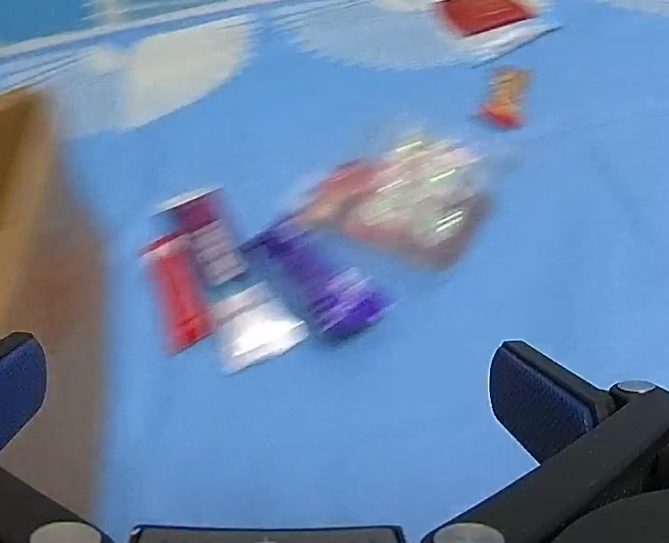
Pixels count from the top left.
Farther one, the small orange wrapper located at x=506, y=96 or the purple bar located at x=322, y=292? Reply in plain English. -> The more distant is the small orange wrapper.
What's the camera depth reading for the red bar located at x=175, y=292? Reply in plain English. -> Somewhere near 42.8 cm.
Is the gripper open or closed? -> The gripper is open.
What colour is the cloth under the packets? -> Mostly light blue
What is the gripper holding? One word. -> Nothing
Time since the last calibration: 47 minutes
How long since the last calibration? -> 47 minutes
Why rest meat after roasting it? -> Resting helps the meat keep its juices when it is cut.
